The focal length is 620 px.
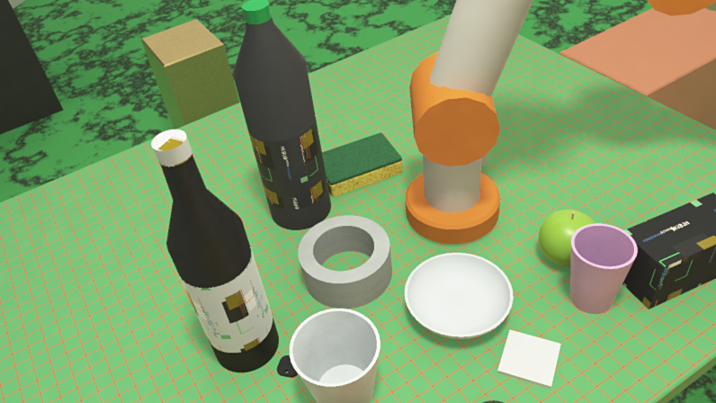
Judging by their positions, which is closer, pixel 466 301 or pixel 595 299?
pixel 595 299

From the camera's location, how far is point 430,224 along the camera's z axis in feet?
2.60

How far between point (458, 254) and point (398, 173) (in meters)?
0.20

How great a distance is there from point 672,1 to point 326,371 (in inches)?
21.70

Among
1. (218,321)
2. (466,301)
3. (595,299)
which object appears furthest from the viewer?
(466,301)

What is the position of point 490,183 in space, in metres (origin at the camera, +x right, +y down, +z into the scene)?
(0.178, -0.024, 0.832)

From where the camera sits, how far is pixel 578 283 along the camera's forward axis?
683 millimetres

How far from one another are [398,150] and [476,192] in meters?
0.20

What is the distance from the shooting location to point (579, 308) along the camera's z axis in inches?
28.00

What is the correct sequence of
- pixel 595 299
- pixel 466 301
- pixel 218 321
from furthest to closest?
pixel 466 301
pixel 595 299
pixel 218 321

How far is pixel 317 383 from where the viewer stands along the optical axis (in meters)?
0.58

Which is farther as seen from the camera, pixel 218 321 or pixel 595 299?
pixel 595 299

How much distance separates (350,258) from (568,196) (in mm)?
311

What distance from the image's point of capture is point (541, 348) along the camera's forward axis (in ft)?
2.21

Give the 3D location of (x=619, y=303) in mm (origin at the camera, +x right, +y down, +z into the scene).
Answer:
(299, 117, 713)

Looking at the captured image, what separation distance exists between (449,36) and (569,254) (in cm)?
28.7

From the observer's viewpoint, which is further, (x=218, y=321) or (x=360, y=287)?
(x=360, y=287)

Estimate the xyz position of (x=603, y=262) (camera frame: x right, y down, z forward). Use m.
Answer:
(0.280, 0.069, 0.710)

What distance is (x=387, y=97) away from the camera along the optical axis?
1075mm

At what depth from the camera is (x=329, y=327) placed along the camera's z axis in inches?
25.68

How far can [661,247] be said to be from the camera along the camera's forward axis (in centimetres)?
67.4

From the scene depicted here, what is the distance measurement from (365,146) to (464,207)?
0.676ft

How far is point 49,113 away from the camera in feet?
8.36
